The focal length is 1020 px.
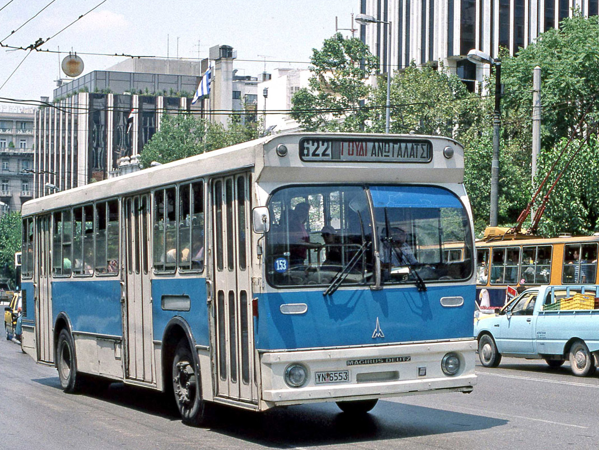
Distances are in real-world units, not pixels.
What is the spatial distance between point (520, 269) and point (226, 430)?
19.4m

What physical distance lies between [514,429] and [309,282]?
2758 mm

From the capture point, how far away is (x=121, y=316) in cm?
1243

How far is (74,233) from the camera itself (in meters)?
14.3

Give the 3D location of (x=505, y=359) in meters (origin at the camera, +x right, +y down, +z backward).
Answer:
(4.45, 2.92, -22.23)

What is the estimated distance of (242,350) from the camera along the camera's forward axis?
9.48 metres

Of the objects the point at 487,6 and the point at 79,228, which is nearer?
the point at 79,228

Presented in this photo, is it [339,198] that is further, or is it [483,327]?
[483,327]

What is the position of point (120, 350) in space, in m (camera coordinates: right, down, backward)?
(-2.18, 1.54, -12.48)

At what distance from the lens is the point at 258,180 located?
9231 mm

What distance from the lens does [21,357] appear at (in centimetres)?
2462

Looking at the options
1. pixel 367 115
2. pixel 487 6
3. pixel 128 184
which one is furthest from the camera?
pixel 487 6

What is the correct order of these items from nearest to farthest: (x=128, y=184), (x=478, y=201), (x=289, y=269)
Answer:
1. (x=289, y=269)
2. (x=128, y=184)
3. (x=478, y=201)

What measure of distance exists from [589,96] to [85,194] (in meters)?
34.4

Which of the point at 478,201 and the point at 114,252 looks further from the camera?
the point at 478,201

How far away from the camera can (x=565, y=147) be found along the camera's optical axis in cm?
2674

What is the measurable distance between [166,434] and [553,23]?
60.2 metres

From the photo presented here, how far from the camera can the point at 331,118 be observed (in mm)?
60858

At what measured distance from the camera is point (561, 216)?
31.8m

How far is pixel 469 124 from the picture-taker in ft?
158

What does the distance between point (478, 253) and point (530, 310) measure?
41.0 feet

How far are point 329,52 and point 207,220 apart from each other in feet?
155

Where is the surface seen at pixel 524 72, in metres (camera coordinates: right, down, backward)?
(10.52, -7.12, -48.10)
